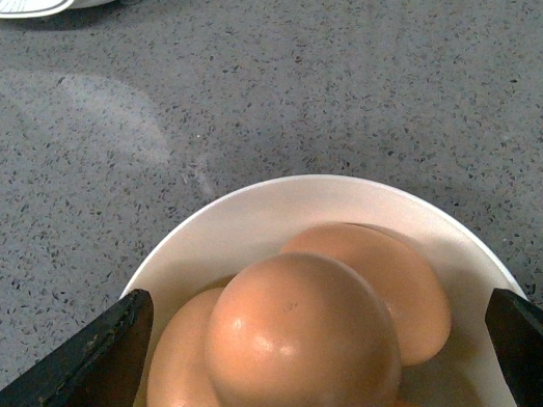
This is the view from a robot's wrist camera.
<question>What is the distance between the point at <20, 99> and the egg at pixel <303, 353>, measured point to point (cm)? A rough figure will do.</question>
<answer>roughly 25 centimeters</answer>
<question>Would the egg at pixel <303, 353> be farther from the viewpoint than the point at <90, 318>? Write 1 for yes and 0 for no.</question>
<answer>0</answer>
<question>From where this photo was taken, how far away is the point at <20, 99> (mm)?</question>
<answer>roughly 247 millimeters</answer>
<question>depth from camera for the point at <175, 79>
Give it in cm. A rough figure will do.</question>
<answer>roughly 23 centimeters</answer>
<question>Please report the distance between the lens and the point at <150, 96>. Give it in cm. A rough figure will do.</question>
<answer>roughly 23 centimeters</answer>
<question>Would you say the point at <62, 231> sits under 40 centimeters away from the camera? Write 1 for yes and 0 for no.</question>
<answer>1</answer>
